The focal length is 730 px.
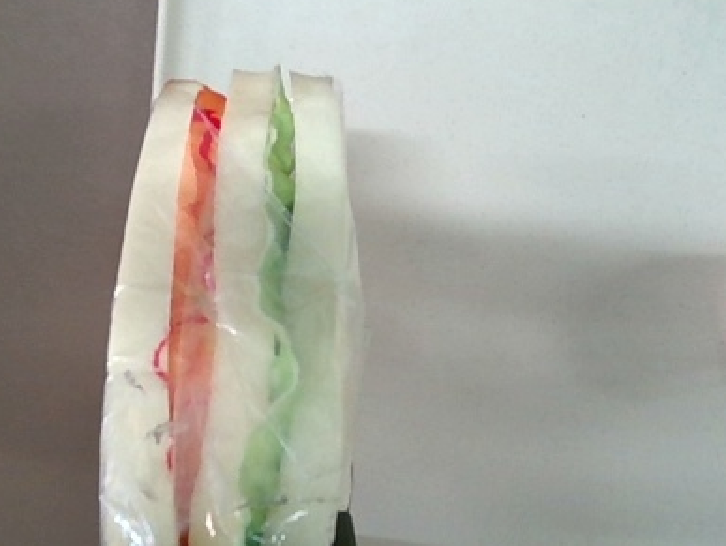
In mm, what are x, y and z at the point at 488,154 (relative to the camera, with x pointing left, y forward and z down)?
(-45, 272, -43)

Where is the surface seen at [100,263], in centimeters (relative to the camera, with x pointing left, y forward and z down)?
(10.6, 28.4, -0.4)

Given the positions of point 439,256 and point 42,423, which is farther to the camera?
point 42,423

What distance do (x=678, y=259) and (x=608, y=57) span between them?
0.258ft

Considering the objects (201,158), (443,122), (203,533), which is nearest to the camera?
(203,533)

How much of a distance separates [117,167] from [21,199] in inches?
1.66

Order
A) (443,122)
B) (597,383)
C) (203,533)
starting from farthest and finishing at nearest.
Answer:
(597,383), (443,122), (203,533)

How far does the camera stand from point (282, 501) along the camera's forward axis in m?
0.124

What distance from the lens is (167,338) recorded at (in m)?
0.127

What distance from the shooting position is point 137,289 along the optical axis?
0.422 ft

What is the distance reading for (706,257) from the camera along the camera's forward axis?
0.926ft

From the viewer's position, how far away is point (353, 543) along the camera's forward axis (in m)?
0.141

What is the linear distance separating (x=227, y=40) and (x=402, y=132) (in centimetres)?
7.2

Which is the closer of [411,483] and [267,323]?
[267,323]

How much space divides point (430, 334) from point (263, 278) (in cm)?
16.4

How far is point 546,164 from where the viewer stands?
10.76 inches

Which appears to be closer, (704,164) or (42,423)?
(704,164)

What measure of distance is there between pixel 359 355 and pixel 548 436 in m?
0.183

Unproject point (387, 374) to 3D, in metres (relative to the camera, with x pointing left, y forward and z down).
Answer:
(-0.009, 0.292, 0.040)

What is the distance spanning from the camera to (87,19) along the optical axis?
0.853ft

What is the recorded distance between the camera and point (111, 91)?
0.875 ft

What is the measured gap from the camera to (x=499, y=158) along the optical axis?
27.2 centimetres

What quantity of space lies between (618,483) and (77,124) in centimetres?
25.6
